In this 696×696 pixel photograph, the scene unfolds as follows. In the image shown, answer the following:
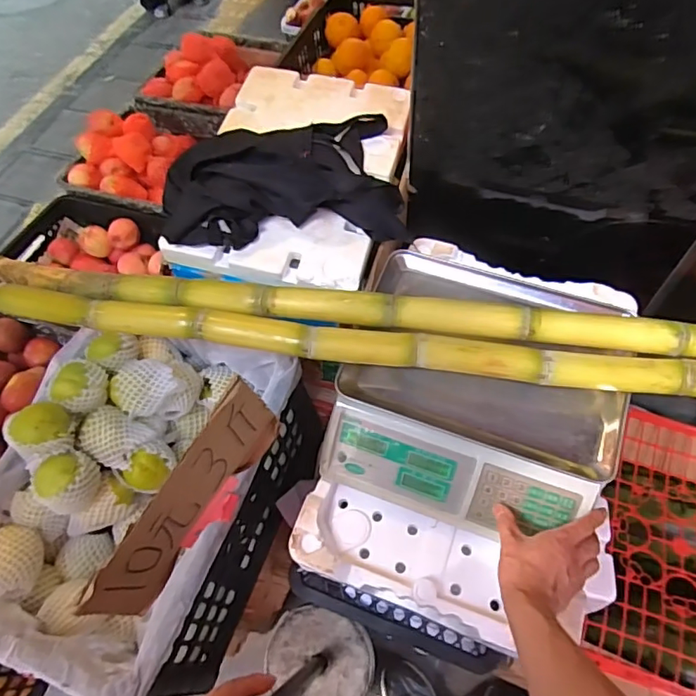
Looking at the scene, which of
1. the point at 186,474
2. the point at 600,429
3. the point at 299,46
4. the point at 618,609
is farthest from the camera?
the point at 299,46

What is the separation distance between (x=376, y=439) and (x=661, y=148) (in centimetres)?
50.4

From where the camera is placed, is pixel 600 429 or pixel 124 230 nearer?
pixel 600 429

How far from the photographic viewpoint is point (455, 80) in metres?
0.694

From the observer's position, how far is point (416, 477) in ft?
2.223

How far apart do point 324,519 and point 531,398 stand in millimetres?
313

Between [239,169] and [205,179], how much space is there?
2.14 inches

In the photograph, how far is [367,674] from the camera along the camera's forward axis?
3.557ft

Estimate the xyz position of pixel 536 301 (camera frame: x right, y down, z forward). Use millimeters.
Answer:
(248, -61, 700)

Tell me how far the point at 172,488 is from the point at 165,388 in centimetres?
32.8

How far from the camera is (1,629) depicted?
655 millimetres

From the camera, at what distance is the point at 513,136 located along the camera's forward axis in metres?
0.724

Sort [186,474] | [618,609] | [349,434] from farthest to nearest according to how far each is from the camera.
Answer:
[618,609] > [349,434] > [186,474]

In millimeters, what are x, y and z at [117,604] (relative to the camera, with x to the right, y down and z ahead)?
(-217, 241, 501)

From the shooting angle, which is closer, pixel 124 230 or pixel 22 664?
pixel 22 664

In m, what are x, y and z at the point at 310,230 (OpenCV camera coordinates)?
(-0.055, -0.172, 0.779)

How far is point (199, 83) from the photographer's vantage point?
4.557ft

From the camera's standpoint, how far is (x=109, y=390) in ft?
2.650

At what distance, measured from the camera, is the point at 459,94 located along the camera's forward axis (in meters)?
0.708

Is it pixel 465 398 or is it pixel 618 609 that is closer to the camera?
pixel 465 398

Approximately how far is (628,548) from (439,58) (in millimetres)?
797

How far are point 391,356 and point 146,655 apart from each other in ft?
1.484

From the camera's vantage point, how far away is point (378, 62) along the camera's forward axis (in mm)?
1229
